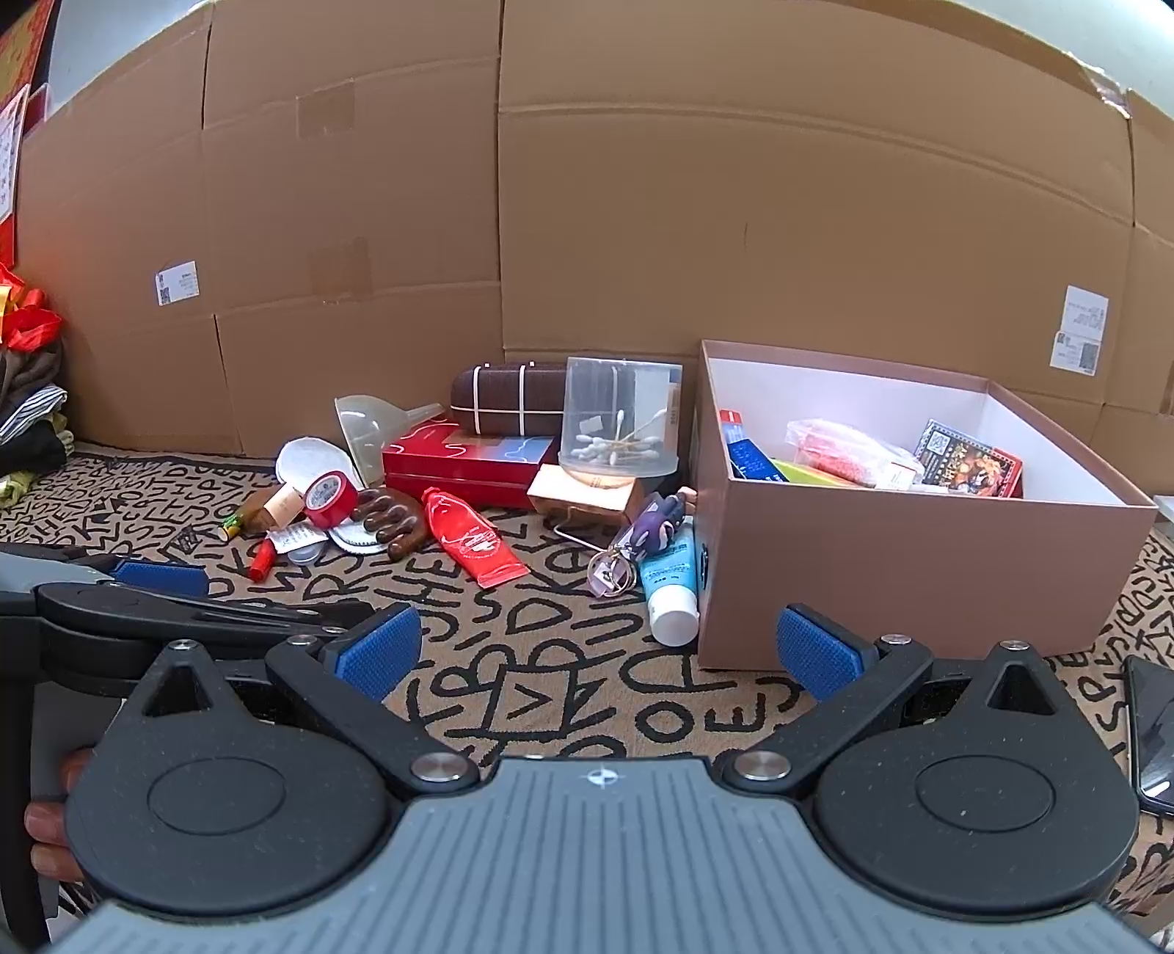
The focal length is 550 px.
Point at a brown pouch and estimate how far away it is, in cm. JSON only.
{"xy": [495, 398], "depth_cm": 46.6}
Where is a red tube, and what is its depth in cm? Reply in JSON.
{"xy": [462, 531], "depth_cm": 40.4}
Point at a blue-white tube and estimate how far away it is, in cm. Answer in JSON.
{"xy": [666, 574], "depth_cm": 33.8}
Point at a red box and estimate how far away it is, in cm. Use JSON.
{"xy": [486, 472], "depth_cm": 43.9}
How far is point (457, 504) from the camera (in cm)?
41.6
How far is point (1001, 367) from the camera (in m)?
0.443
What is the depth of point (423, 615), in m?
0.332
